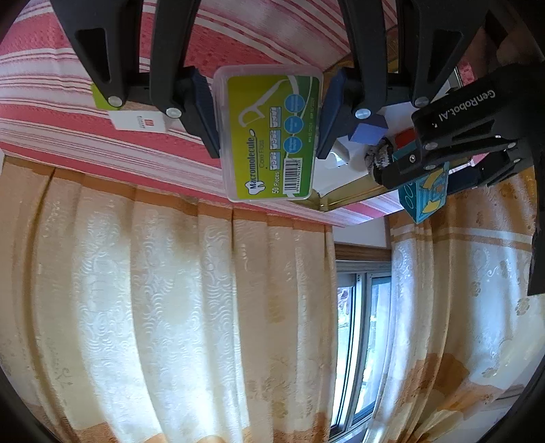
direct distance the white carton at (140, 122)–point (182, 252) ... 32.6 cm
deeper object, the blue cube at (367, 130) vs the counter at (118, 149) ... the counter
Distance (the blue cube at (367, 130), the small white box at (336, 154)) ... 4.6 cm
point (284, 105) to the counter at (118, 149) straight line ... 33.4 cm
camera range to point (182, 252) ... 44.7 cm
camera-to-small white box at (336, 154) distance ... 22.1 cm
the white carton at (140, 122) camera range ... 19.6 cm
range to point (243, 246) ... 50.1 cm
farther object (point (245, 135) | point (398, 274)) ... point (398, 274)
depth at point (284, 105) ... 9.0 cm
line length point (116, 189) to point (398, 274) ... 107.3 cm
